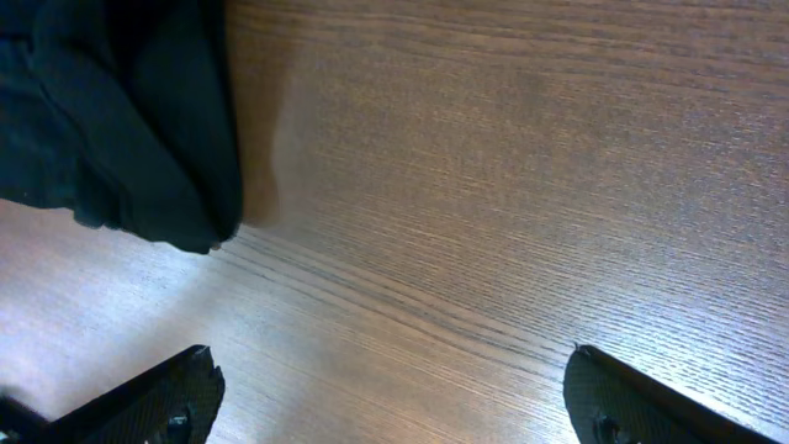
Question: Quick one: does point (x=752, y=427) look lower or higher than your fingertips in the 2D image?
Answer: lower

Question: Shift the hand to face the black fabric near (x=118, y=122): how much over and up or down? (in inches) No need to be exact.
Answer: 7 inches to the left / 1 inch up

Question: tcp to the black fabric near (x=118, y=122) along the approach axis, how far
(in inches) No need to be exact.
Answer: 7 inches

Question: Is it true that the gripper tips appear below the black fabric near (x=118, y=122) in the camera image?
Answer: yes

